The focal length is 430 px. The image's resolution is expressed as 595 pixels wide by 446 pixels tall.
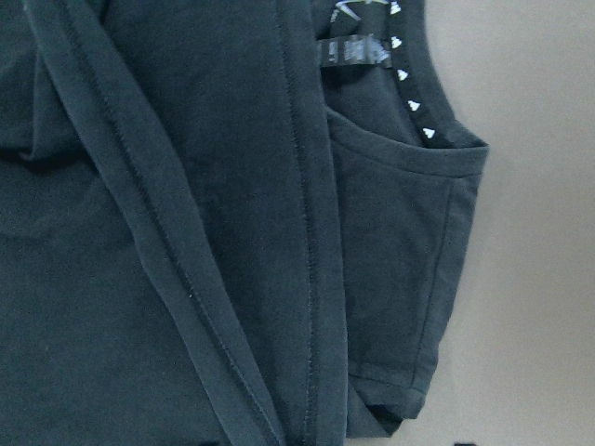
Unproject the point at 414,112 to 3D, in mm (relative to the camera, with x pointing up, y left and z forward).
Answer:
(64, -68, 253)

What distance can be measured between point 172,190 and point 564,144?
0.762 ft

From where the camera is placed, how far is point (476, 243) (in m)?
0.253

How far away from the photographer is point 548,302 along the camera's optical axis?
252mm

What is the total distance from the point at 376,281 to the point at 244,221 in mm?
85

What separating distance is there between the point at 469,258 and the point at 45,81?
0.912ft

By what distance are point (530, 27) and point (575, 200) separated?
10.6 cm

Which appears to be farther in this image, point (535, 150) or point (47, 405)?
point (535, 150)

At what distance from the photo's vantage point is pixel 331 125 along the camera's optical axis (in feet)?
0.830

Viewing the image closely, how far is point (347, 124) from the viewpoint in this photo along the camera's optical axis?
253 millimetres

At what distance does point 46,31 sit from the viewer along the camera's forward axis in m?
0.254

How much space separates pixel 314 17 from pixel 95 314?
210 mm

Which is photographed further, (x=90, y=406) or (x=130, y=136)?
(x=130, y=136)

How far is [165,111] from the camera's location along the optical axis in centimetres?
25.8

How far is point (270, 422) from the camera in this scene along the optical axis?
235 millimetres

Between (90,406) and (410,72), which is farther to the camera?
(410,72)

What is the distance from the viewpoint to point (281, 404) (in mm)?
241

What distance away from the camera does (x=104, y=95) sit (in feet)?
0.829

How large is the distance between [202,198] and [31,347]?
4.89 inches

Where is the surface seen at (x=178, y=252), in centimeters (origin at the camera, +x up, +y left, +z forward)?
(-1.7, 6.7, 23.9)

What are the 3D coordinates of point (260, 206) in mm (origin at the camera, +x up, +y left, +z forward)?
(9, 22, 253)
